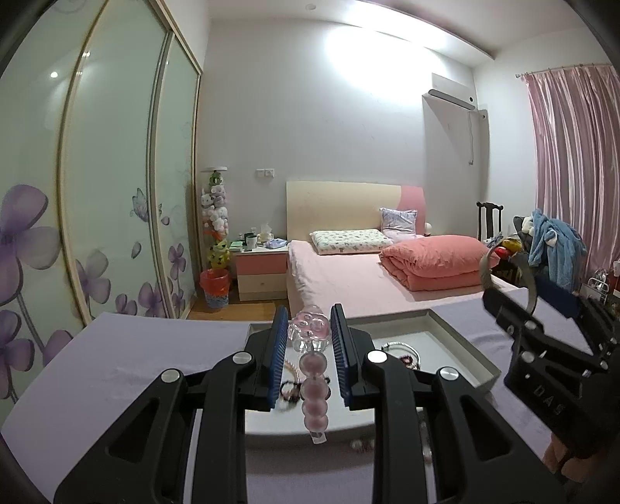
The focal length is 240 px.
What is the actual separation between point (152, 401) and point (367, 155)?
2.464 m

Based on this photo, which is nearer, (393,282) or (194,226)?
(393,282)

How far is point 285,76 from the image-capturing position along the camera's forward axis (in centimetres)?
189.7

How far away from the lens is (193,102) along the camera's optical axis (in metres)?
1.730

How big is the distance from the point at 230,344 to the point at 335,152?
7.076ft

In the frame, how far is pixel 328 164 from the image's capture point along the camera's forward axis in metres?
2.182

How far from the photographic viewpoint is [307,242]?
7.224 feet

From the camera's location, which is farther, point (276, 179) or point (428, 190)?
point (428, 190)

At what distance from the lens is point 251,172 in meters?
2.093

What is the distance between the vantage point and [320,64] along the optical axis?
1.902 meters

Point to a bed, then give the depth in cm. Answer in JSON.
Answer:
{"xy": [348, 279], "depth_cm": 139.5}

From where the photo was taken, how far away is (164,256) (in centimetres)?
139.6

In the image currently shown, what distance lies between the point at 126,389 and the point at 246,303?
5.980 ft

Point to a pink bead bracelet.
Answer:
[315,392]

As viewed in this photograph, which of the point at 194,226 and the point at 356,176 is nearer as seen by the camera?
the point at 194,226

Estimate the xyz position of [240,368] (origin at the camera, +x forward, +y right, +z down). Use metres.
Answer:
(0.071, -0.023, 0.039)

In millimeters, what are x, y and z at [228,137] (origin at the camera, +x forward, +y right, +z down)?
(1975, -765, -1075)

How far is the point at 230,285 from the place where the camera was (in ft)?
6.845

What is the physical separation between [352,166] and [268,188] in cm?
84.2

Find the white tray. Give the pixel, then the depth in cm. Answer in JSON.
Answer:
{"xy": [465, 345], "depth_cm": 28.2}
